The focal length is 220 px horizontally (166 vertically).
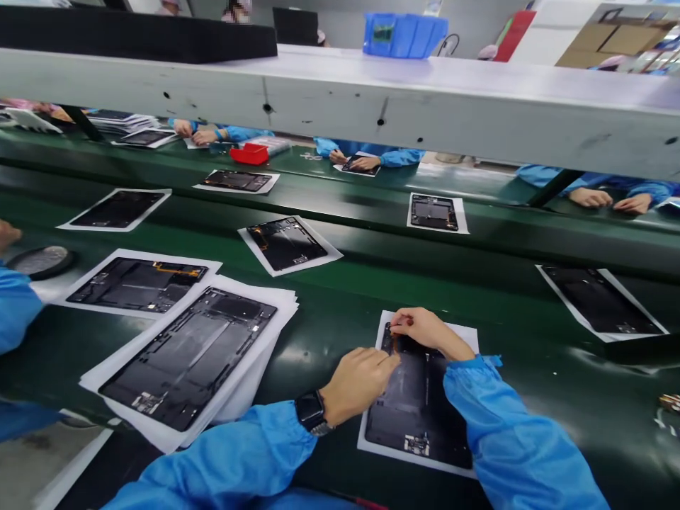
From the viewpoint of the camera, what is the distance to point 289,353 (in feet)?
1.363

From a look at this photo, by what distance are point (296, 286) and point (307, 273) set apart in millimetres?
52

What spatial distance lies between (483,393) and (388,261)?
379 mm

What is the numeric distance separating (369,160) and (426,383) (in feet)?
3.241

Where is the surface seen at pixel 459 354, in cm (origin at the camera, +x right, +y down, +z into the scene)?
(18.3, 20.0, 33.1)

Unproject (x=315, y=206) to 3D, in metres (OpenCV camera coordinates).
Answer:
(-0.082, -0.216, 0.748)

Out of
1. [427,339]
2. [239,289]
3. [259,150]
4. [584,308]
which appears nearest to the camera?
[427,339]

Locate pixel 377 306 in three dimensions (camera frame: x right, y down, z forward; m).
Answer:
(0.082, 0.150, 0.481)

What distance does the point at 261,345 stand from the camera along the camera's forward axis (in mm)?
364

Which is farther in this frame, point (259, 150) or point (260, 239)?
point (259, 150)

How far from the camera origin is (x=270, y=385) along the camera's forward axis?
378mm

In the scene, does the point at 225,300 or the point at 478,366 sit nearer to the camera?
the point at 478,366

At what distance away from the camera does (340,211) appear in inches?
29.10

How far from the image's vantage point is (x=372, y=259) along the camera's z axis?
0.588 m

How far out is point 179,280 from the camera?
50.8 centimetres

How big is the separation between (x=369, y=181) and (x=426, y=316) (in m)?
0.746

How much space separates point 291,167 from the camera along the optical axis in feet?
3.109

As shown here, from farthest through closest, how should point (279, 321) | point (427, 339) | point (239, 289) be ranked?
point (239, 289), point (279, 321), point (427, 339)

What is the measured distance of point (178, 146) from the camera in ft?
3.406

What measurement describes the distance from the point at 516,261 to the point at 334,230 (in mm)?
535

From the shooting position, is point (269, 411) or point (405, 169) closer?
point (269, 411)

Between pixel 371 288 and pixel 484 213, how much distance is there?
1.950 feet

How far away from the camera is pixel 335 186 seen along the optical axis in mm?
858
